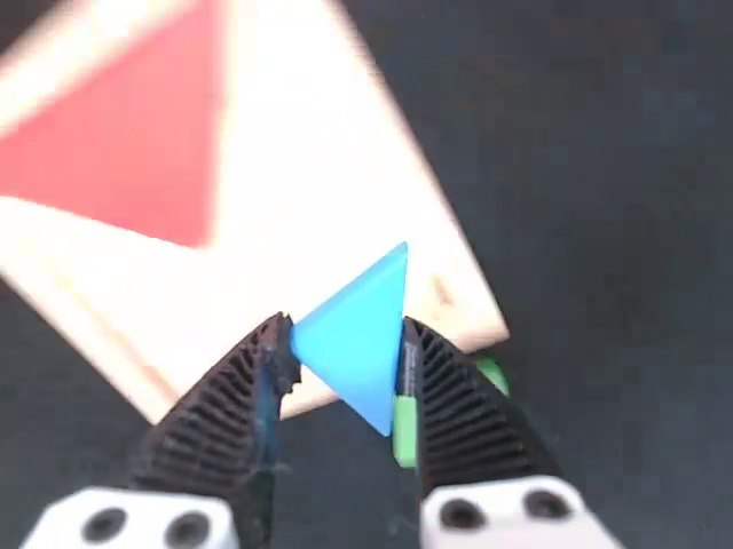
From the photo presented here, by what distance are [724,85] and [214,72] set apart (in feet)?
0.43

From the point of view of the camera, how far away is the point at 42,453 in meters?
0.20

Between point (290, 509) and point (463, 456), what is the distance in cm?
14.8

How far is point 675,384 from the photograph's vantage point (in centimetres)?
18.3

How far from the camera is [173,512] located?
7.4 centimetres

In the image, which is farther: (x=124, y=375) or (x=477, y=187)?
(x=124, y=375)

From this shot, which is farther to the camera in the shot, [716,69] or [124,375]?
[124,375]

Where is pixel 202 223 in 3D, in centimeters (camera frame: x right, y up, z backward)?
(-4.6, 1.3, -15.2)

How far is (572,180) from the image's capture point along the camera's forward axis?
0.15m

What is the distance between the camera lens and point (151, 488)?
0.265 ft

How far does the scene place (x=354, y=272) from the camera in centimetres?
15.6

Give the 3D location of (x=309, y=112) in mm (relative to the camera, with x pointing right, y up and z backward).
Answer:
(-13, 40, -135)

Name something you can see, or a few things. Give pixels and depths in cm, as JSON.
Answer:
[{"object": "light blue triangle", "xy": [357, 326], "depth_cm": 11.8}]

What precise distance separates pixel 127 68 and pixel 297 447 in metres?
0.14

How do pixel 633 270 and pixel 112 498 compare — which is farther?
pixel 633 270

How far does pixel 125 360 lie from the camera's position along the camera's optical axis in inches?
6.88

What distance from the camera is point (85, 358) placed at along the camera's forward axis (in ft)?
0.58
